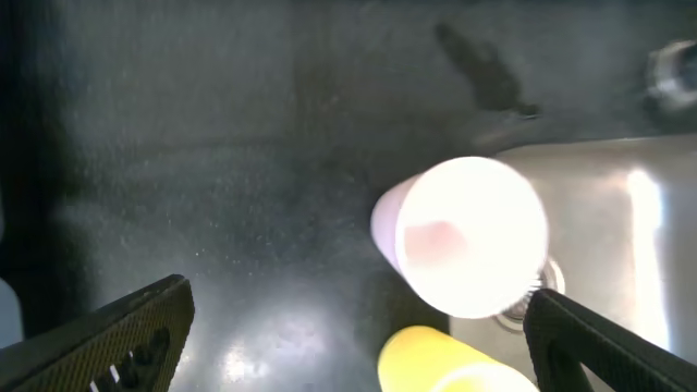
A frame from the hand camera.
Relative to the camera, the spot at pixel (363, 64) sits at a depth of 24.1 centimeters.
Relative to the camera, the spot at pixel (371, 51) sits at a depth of 24.2 centimeters.
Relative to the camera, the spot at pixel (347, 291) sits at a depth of 23.9 centimeters.
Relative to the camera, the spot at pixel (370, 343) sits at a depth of 24.2 centimeters.
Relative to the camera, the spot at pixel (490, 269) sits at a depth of 18.5 centimeters.
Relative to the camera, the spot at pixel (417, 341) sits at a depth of 22.0 centimeters.
